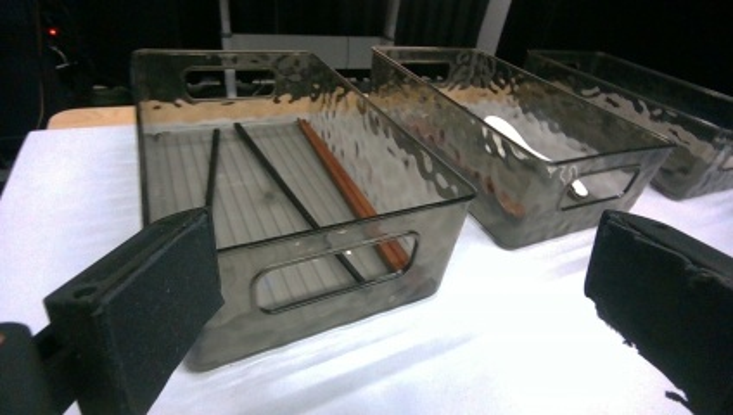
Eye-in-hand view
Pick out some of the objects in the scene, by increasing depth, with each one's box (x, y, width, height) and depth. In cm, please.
- transparent gray plastic bin: [370, 47, 302, 202], 23.8 cm
- brown chopstick: [297, 119, 113, 152], 25.2 cm
- transparent gray plastic bin: [133, 50, 342, 320], 29.0 cm
- black chopstick: [204, 128, 17, 81], 32.0 cm
- transparent gray plastic bin: [524, 50, 209, 149], 36.7 cm
- black chopstick: [233, 123, 132, 159], 37.6 cm
- white spoon: [484, 116, 106, 83], 42.1 cm

